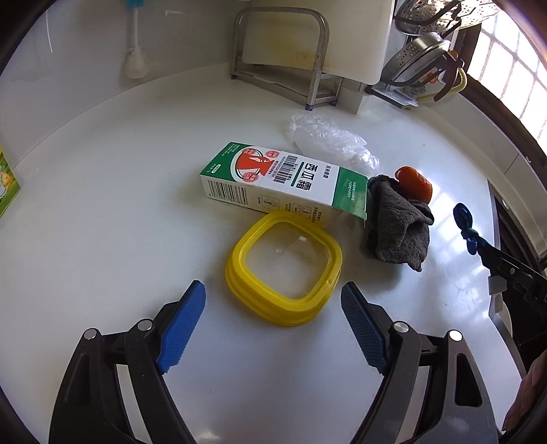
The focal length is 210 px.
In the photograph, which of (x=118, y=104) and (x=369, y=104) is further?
(x=369, y=104)

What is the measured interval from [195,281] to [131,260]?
0.063 meters

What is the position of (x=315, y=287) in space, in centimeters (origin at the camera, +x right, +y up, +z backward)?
(2.5, -3.5, -12.0)

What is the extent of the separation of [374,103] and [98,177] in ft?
1.543

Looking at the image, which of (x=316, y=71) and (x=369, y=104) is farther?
(x=369, y=104)

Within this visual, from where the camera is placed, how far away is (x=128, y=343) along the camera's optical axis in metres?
0.057

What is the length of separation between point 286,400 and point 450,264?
0.195 metres

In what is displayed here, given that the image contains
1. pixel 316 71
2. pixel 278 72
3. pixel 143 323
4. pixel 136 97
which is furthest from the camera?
pixel 278 72

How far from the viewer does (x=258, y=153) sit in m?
0.160

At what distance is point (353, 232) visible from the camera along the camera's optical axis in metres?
0.162

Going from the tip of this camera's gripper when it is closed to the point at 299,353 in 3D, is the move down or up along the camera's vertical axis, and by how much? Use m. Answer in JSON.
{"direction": "down", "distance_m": 0.040}

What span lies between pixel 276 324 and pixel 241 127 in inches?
8.72

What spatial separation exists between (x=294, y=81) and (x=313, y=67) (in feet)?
0.241

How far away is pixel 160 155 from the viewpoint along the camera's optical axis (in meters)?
0.193

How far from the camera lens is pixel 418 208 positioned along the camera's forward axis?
151 mm

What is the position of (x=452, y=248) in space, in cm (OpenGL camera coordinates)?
(19.8, -2.2, -16.8)

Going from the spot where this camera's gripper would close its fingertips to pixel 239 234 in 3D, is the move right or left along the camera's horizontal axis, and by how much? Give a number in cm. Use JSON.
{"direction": "left", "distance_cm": 2.5}

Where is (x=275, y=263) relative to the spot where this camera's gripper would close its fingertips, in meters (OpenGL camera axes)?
(0.002, 0.011, -0.010)

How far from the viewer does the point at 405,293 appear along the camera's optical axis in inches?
5.34

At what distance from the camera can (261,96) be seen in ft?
1.003

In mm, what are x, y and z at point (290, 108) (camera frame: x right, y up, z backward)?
(26, 185, -284)

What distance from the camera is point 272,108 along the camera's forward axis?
0.910ft

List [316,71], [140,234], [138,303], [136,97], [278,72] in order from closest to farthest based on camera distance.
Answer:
[138,303] → [140,234] → [316,71] → [136,97] → [278,72]

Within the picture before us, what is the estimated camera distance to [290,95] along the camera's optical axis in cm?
29.9

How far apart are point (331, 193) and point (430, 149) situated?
34.1 centimetres

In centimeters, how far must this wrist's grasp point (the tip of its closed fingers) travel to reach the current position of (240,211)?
6.3
